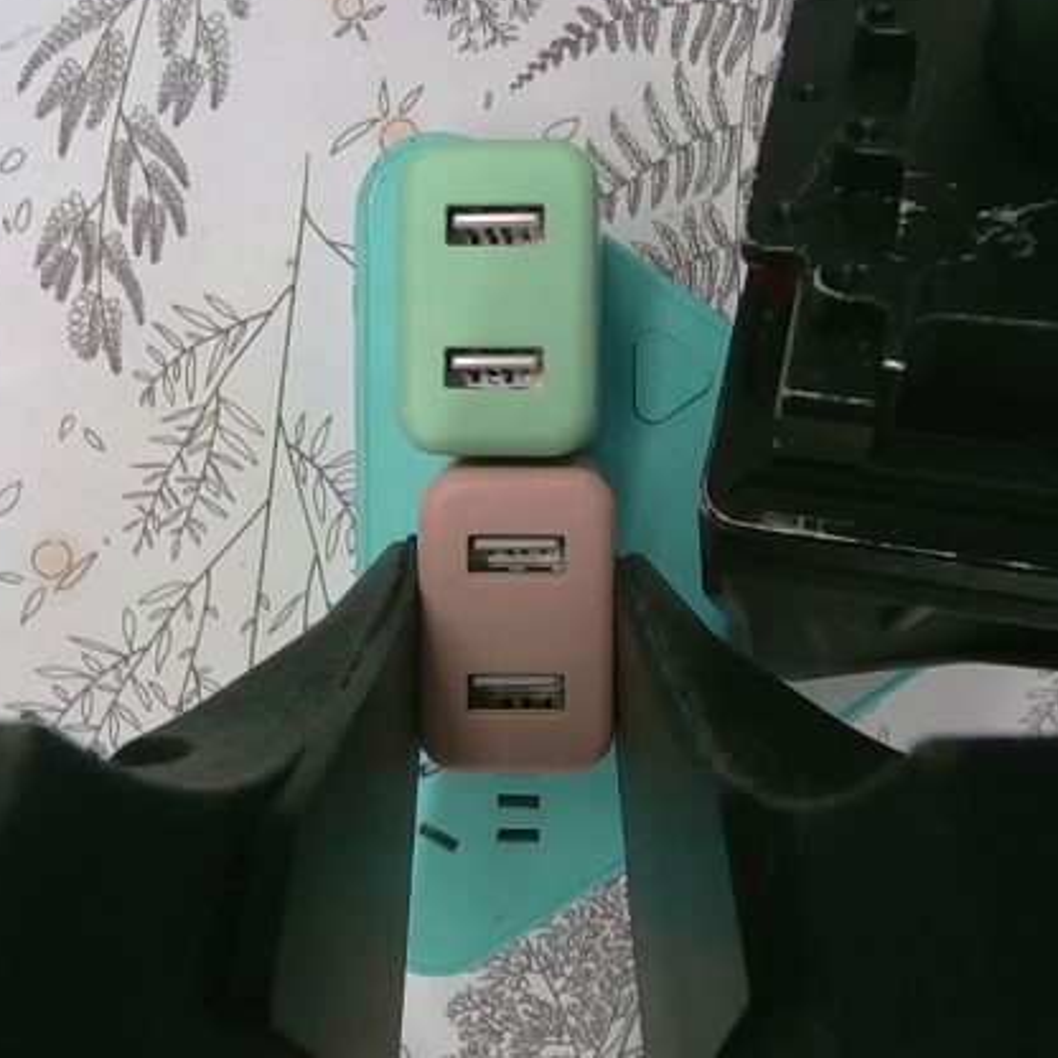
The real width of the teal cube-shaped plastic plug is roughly 26 mm.
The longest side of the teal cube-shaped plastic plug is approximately 40 mm.
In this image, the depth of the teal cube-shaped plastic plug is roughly 127 mm.
